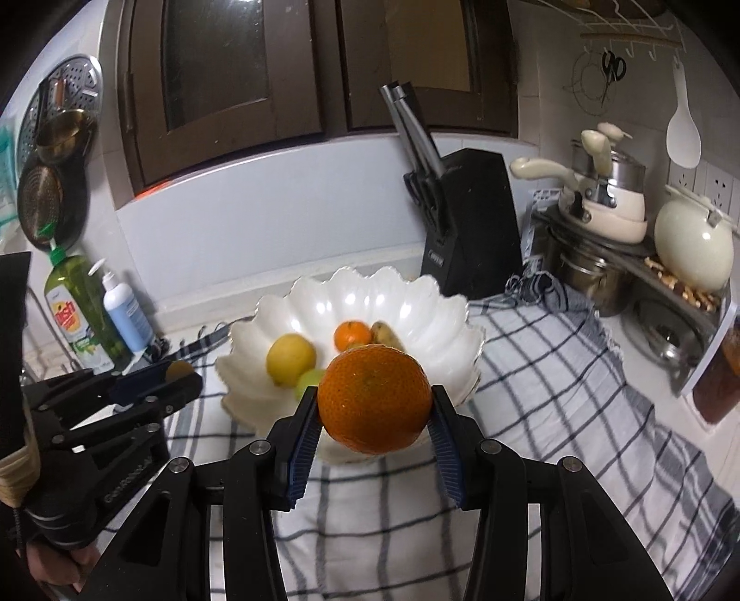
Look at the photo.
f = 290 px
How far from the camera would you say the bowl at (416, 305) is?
Roughly 14.6 in.

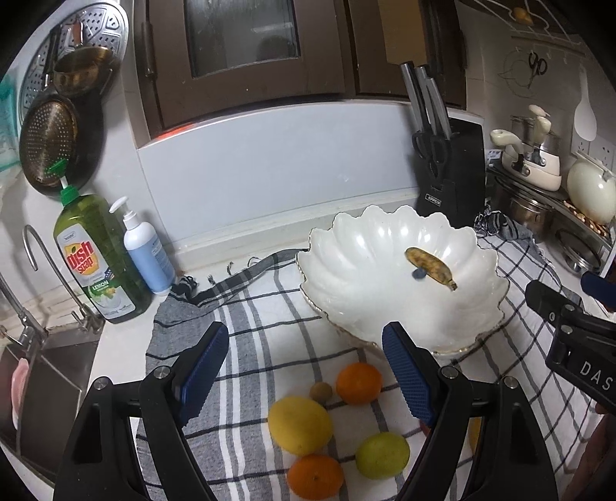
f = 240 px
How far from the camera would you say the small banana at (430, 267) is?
Roughly 12.5 in.

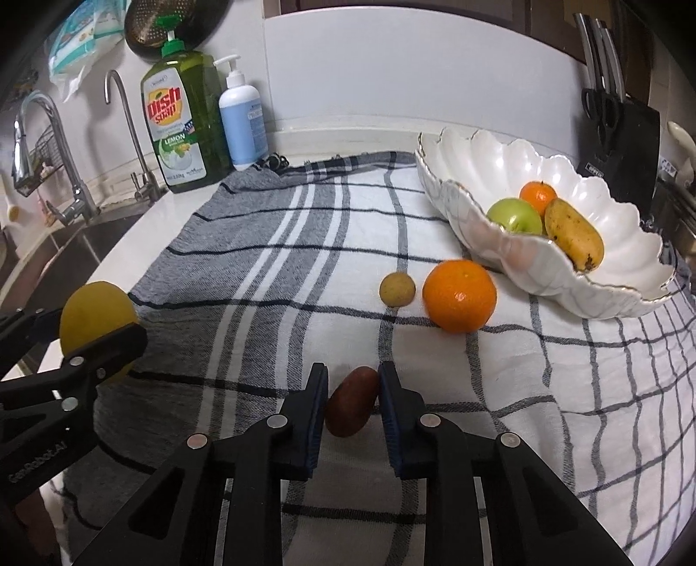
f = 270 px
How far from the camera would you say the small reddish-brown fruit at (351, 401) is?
Roughly 4.2 in.

